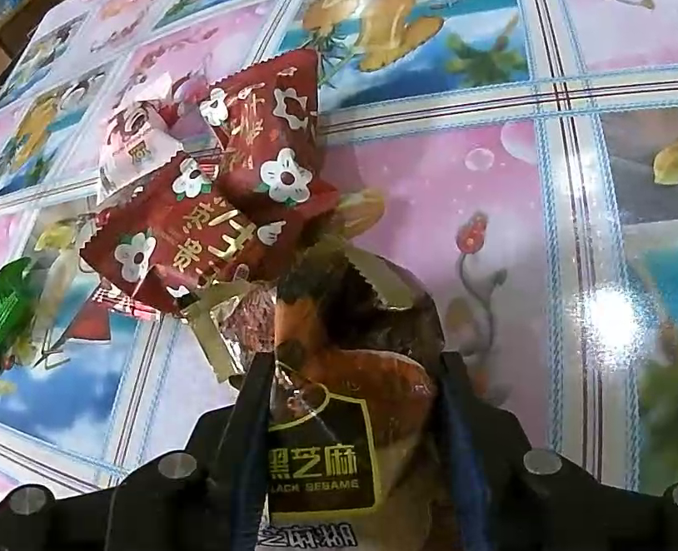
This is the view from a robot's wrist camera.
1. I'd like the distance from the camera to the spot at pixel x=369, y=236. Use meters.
0.163
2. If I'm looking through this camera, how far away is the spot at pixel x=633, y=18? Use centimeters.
16.5
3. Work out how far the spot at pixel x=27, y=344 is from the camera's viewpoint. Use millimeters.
212
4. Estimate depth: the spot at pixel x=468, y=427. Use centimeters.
8.8
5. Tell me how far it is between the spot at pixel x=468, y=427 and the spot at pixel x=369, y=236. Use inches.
3.4
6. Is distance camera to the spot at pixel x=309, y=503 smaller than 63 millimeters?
no
